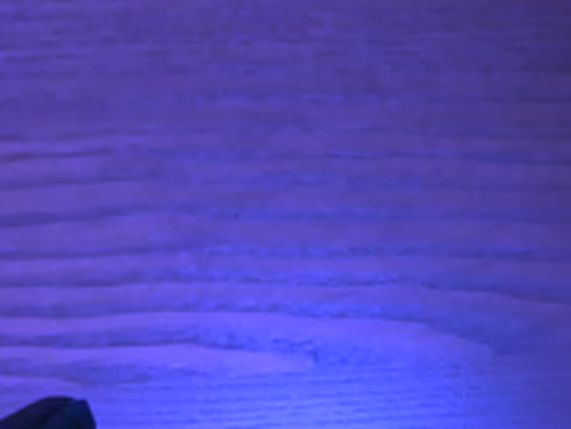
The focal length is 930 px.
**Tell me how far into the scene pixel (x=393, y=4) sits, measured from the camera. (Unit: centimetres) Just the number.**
30.9

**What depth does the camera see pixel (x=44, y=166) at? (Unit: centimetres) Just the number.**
32.8

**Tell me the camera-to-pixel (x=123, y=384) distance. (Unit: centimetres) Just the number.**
32.9

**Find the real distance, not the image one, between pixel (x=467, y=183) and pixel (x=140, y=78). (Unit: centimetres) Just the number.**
11.3

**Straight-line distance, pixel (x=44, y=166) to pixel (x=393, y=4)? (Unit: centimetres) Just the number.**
12.5

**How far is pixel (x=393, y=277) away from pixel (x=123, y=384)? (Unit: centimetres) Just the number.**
9.4

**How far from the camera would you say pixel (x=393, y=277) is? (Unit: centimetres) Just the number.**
31.4

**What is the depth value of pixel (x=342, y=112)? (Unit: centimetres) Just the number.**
31.3

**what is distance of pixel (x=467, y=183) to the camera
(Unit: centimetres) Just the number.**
30.9

